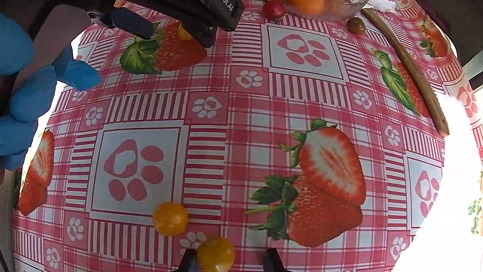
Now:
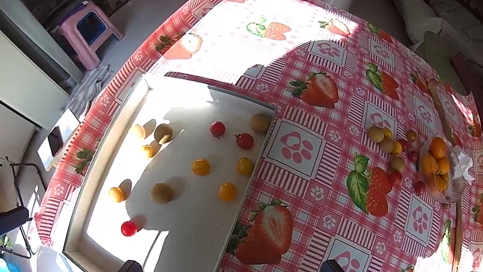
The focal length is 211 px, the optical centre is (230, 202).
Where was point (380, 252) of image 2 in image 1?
[210, 113]
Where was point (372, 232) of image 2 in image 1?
[177, 91]
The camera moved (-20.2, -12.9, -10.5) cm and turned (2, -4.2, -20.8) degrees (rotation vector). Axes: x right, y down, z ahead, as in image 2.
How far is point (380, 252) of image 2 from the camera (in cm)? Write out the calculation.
Same point in image 1: (210, 113)
Lens distortion: too large to triangulate
Depth ≈ 24.4 cm
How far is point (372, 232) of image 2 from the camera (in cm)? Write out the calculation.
Same point in image 1: (177, 91)
Lens distortion: too large to triangulate
Depth ≈ 24.9 cm
